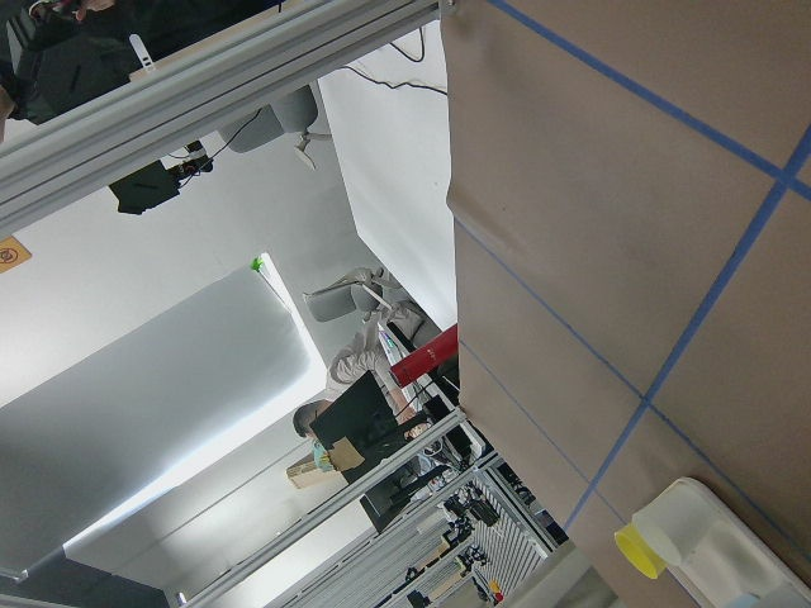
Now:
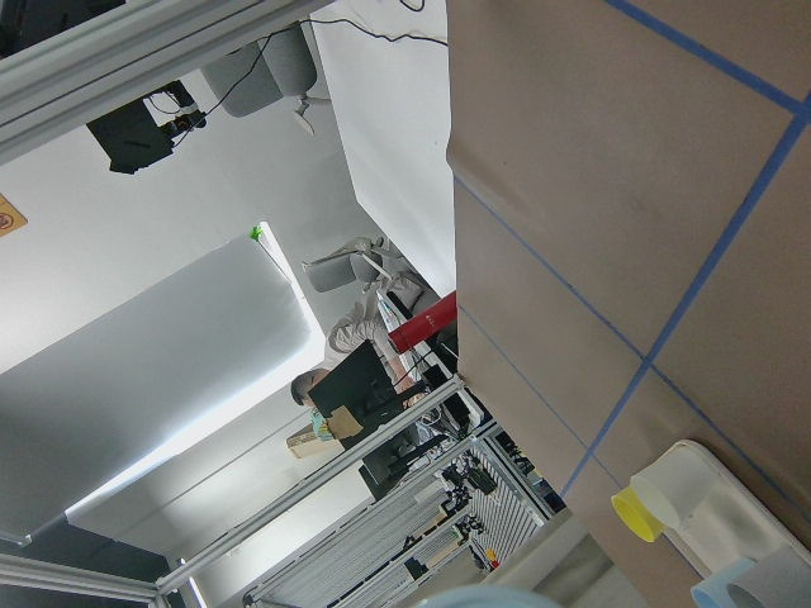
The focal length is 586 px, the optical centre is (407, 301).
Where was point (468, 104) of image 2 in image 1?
[467, 153]
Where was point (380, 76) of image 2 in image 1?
[381, 119]
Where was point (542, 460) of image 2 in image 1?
[545, 493]
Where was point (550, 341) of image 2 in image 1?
[550, 378]
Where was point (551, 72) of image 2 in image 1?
[547, 129]
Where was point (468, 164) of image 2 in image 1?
[467, 208]
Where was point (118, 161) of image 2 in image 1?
[126, 202]
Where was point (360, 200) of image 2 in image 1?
[360, 233]
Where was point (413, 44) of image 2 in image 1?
[413, 92]
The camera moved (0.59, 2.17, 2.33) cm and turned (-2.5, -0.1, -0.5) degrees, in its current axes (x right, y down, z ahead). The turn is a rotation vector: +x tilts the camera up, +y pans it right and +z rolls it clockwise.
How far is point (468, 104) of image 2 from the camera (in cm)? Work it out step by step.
Match in image 1: (467, 153)
Lens distortion: small
Corrected for the turn = (467, 153) rotated by (2.5, 0.1, 0.5) degrees = (470, 126)
Disparity in y = 126 - 104 = 22 px
Pixels from centre = 126 - 301 = -175 px
Depth = (focal length × move down - pixels from centre × move ahead) / disparity = (586 × 2.17 - (-175) × 2.33) / 22 = (1271.62 - (-407.75)) / 22 = 1679.37 / 22 = 76.3 cm
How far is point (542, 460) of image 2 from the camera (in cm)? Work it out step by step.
Match in image 1: (545, 493)
Lens distortion: small
Corrected for the turn = (545, 493) rotated by (2.5, 0.1, 0.5) degrees = (543, 466)
Disparity in y = 466 - 460 = 6 px, too small to triangulate
Estimated depth ≈ 136.1 cm
